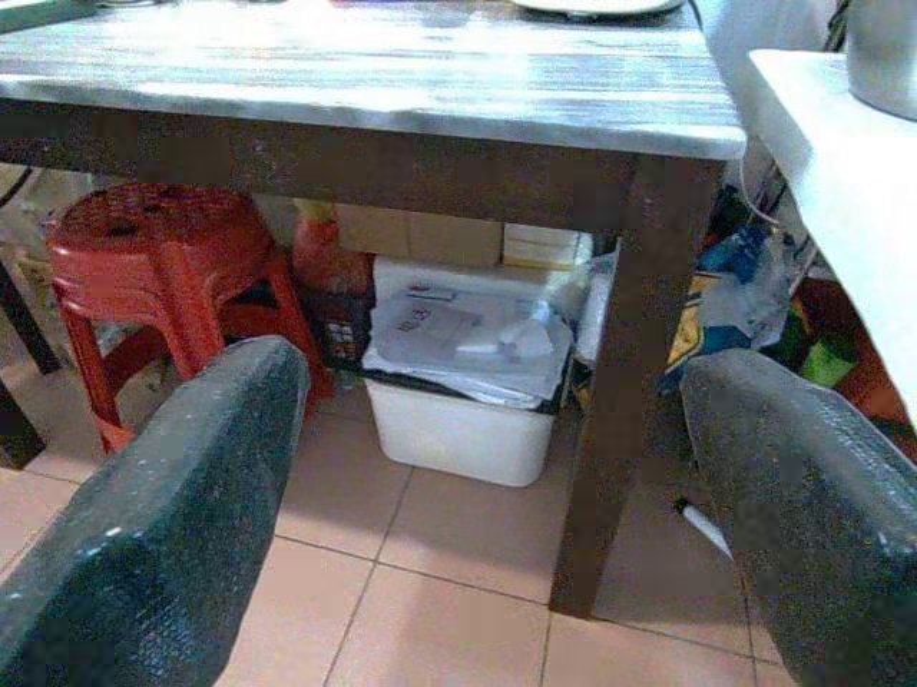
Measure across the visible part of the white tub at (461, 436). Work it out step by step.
Actual size ≈ 28.6 cm
Endpoints: (375, 420), (544, 453)
Apparent size = sqrt((544 - 375)^2 + (453 - 420)^2) = 172 px
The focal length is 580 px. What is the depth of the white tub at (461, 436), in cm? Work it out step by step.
Depth = focal length * actual size / apparent size = 580 * 28.6 / 172 = 96.4 cm
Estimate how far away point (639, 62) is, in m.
0.538
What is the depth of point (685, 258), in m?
0.457
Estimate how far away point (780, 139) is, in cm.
46.8
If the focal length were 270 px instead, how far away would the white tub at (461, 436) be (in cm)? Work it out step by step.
Depth = focal length * actual size / apparent size = 270 * 28.6 / 172 = 44.9 cm
